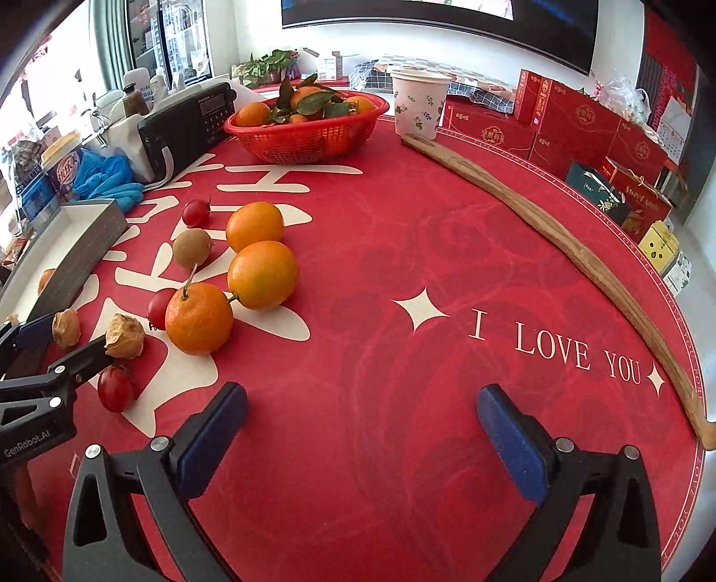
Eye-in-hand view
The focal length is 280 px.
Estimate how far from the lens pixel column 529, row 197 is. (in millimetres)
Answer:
213 mm
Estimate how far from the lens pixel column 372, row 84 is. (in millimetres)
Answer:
1048 mm
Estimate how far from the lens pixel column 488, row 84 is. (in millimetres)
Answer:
929 mm
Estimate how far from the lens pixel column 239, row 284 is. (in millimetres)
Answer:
116 mm
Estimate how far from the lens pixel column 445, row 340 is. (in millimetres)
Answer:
128 mm
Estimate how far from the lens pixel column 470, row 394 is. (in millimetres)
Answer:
112 mm
